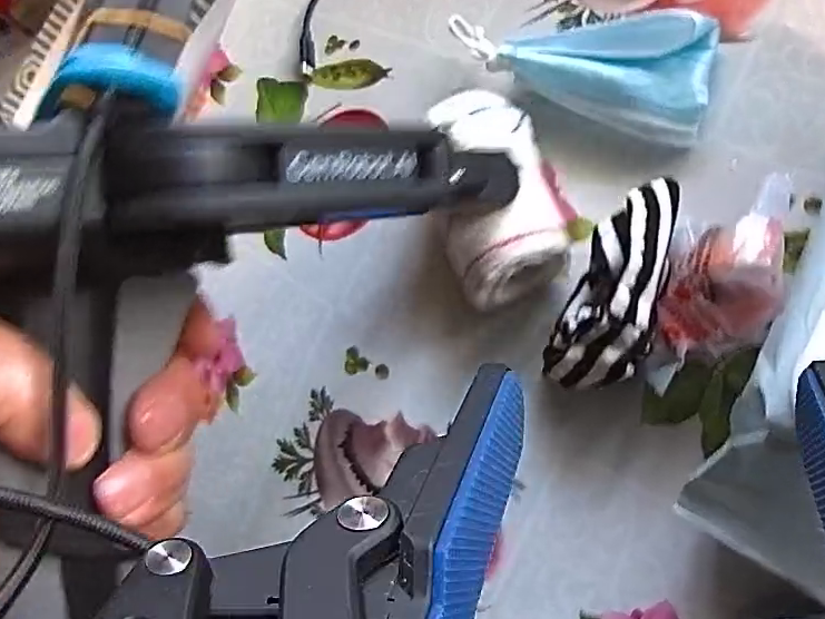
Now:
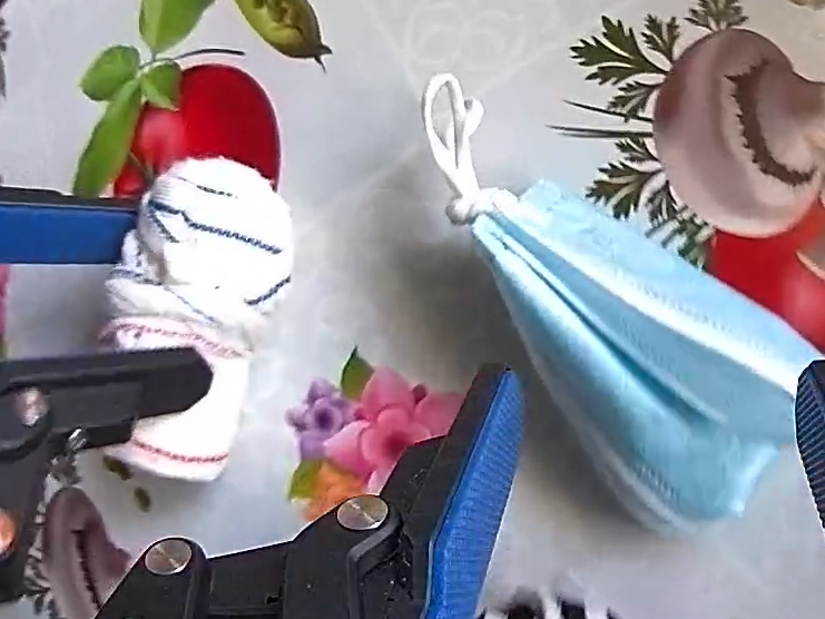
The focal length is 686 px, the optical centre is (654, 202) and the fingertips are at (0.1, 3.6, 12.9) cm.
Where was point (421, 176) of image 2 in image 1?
[469, 78]
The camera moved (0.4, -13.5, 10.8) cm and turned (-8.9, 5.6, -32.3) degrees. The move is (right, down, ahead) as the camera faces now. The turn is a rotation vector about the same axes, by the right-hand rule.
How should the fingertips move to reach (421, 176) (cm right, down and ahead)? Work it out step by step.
Same point in image 1: (469, 78)
Lens distortion: small
Corrected for the turn = (469, 78) rotated by (8.9, -5.6, 32.3) degrees = (521, -143)
Shift in y = -143 - 176 = -319 px
Pixels from centre = -143 - 202 = -345 px
Depth = (focal length * move down - pixels from centre * move ahead) / shift = (686 * (-13.5) - (-345) * 10.8) / (-319) = (-9261 - (-3726)) / (-319) = -5535 / (-319) = 17.4 cm
Right of the camera ~ -6.1 cm
Down from the camera ~ -0.7 cm
Offset = (right, down, depth) - fingertips = (-6.1, -0.7, 17.4) - (0.1, 3.6, 12.9) = (-6.2, -4.3, 4.5) cm
Between the fingers? no
